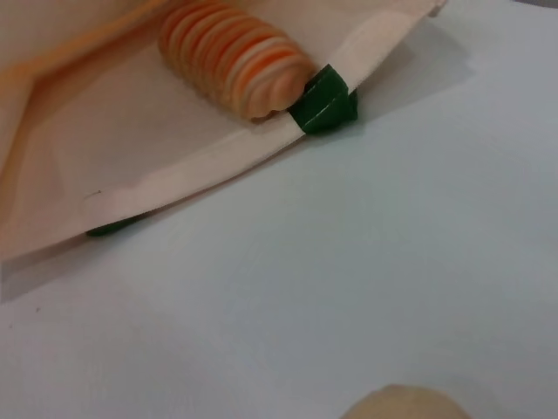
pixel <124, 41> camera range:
36 cm.
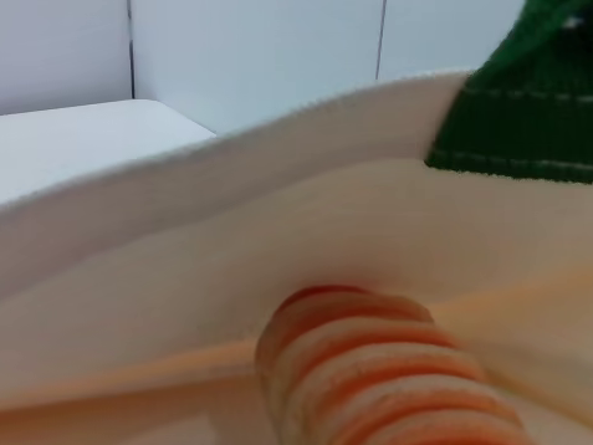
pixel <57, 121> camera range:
76 cm.
